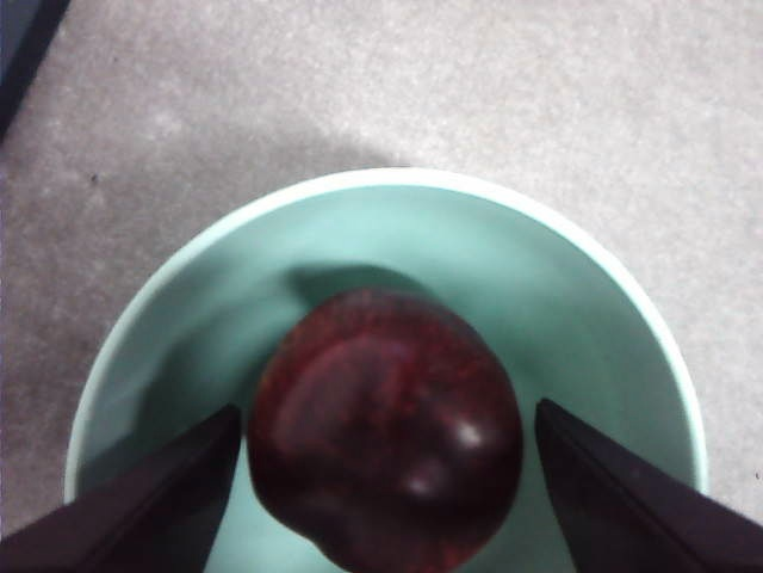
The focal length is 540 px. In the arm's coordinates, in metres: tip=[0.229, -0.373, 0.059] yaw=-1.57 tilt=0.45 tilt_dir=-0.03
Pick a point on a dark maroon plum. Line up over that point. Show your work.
Dark maroon plum: pixel (382, 435)
Spot straight below the gripper: (395, 417)
Error right in the picture ~ -0.003 m
Error up in the picture ~ 0.000 m
Picture right, in the arm's axes = (cos(yaw), sin(yaw)) = (cos(-1.57), sin(-1.57)) = (0.001, -1.000)
Picture up, in the arm's axes = (-sin(yaw), cos(yaw)) = (1.000, 0.001)
Move = error right * picture right + error up * picture up = -0.003 * (0.001, -1.000) + 0.000 * (1.000, 0.001) = (0.000, 0.003) m
Target = tip + move = (0.229, -0.373) + (0.000, 0.003) = (0.229, -0.370) m
Distance to move = sqrt(0.000**2 + 0.003**2) = 0.003 m
Lined up before the move (within 0.02 m)? 0.003 < 0.02, so yes
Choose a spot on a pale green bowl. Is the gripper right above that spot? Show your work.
Pale green bowl: pixel (394, 180)
Spot straight below the gripper: (395, 417)
Error right in the picture ~ 0.000 m
Error up in the picture ~ 0.048 m
Picture right, in the arm's axes = (cos(yaw), sin(yaw)) = (cos(-1.57), sin(-1.57)) = (0.001, -1.000)
Picture up, in the arm's axes = (-sin(yaw), cos(yaw)) = (1.000, 0.001)
Move = error right * picture right + error up * picture up = 0.000 * (0.001, -1.000) + 0.048 * (1.000, 0.001) = (0.048, 0.000) m
Target = tip + move = (0.229, -0.373) + (0.048, 0.000) = (0.277, -0.373) m
Distance to move = sqrt(0.048**2 + 0.000**2) = 0.048 m
Lined up (within 0.02 m)? 0.048 >= 0.02, so no
